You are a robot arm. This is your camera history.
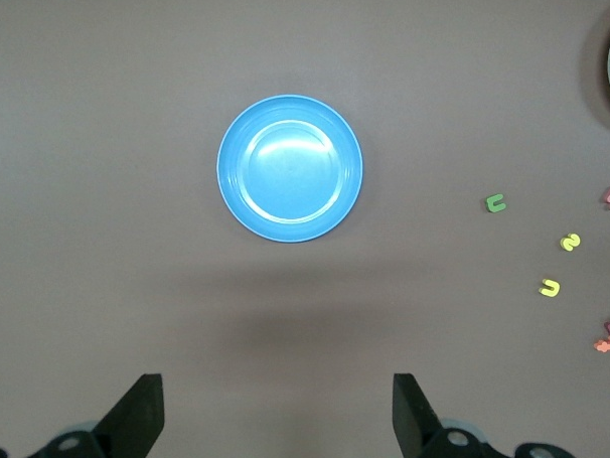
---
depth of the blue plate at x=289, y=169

It's 0.549 m away.

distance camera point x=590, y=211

That's 0.562 m.

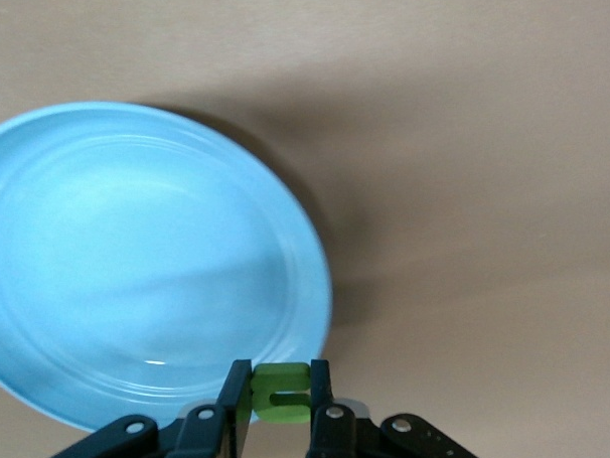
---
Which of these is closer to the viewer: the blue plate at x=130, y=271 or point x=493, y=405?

Closer: the blue plate at x=130, y=271

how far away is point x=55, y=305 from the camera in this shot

About 0.218 m.

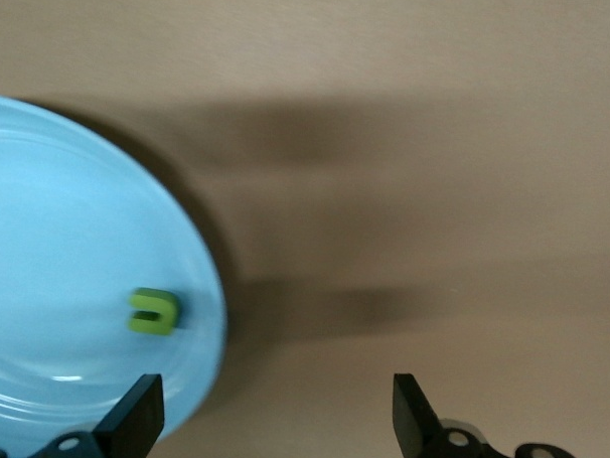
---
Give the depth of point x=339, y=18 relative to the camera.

About 0.165 m.

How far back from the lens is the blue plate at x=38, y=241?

Looks like 0.191 m.

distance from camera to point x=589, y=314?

Somewhere near 0.223 m.

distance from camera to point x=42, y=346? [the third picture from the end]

0.582 m, roughly.

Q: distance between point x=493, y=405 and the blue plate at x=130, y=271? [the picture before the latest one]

About 0.248 m, straight-line.

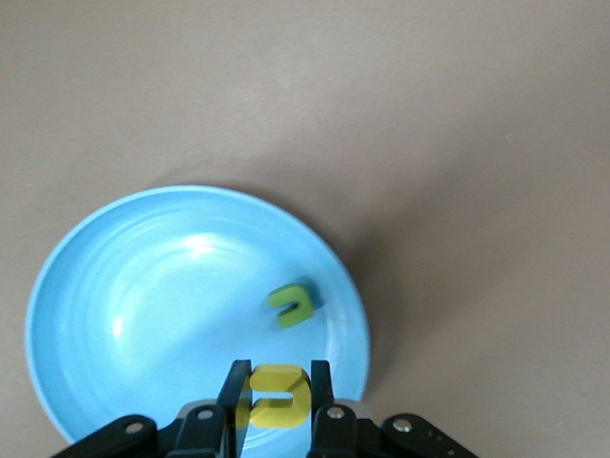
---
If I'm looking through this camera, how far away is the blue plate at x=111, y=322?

I'd estimate 0.240 m.

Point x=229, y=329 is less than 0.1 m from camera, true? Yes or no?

No.

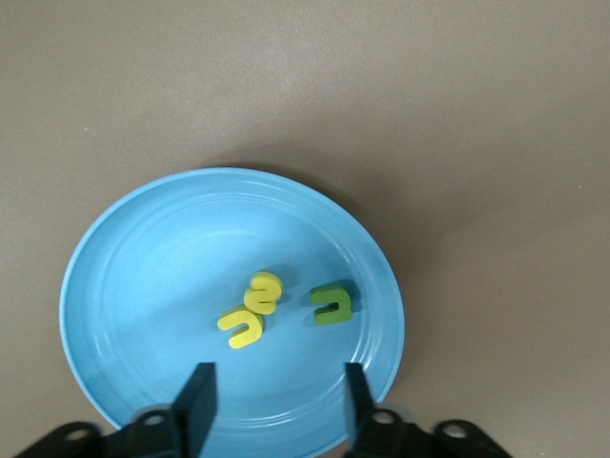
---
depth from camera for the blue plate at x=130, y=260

Maybe 0.228 m.

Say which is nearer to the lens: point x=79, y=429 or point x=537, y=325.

Point x=79, y=429 is closest.

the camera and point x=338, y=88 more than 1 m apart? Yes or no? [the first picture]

No.

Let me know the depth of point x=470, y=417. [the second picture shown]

Its depth is about 0.265 m.

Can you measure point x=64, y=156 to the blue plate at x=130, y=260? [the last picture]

Close to 0.068 m.

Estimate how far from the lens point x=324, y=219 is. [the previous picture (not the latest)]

Somewhere near 0.234 m.

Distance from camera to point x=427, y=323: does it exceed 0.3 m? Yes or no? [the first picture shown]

Yes.

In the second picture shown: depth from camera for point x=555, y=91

It's about 0.187 m away.

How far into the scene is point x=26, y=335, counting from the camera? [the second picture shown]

Its depth is about 0.217 m.

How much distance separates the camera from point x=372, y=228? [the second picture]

I'd say 0.211 m.

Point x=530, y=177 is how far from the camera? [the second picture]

I'd estimate 0.202 m.

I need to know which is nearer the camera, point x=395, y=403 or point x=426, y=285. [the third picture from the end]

Point x=395, y=403 sits closer.

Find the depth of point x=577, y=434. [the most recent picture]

0.274 m.

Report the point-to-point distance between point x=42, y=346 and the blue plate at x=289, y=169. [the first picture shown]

Approximately 0.459 m.

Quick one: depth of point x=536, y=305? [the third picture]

It's about 0.219 m away.

